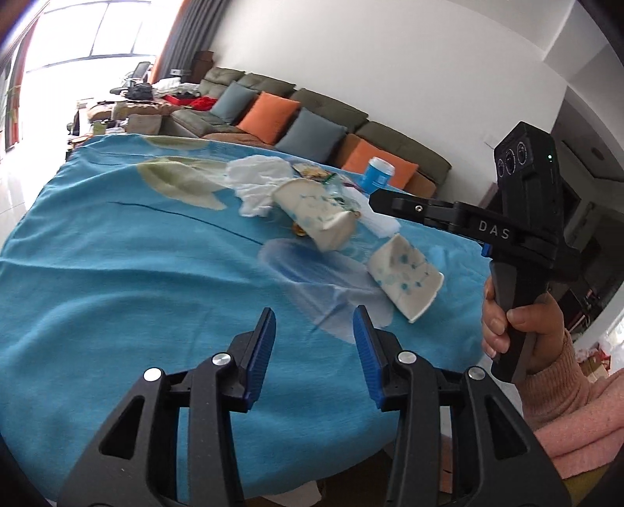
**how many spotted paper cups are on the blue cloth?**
there are two spotted paper cups.

**Which one is closer up, the spot at pixel x=292, y=213 or the spot at pixel x=135, y=247? Tell me briefly.**
Looks like the spot at pixel x=135, y=247.

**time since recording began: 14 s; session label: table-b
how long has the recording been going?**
it's been going for 14 seconds.

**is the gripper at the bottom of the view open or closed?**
it's open

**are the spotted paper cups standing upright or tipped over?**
they're tipped over on their sides.

